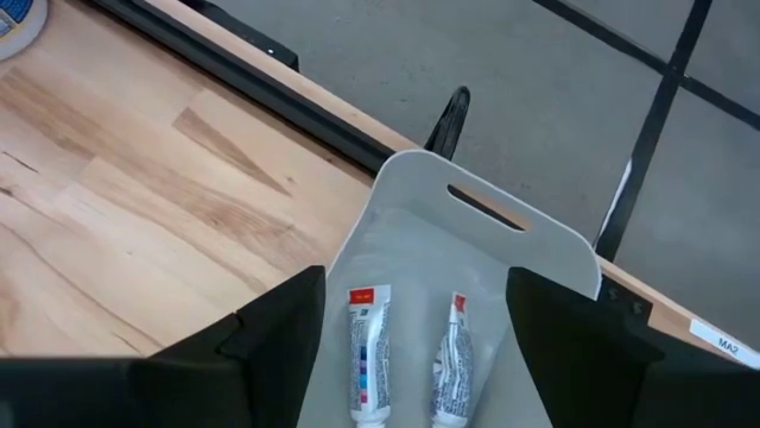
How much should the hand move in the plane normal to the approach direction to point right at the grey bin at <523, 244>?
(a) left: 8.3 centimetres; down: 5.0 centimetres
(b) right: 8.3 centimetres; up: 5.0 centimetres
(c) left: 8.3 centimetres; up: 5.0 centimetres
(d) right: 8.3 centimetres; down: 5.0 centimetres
(d)
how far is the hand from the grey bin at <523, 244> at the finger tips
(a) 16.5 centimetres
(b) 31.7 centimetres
(a)
